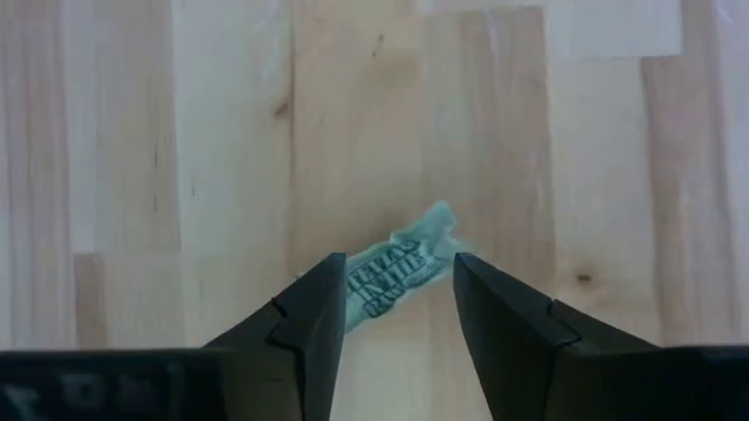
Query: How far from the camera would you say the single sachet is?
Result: 12.2 cm
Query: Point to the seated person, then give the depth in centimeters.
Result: Not in this picture
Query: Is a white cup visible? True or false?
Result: False
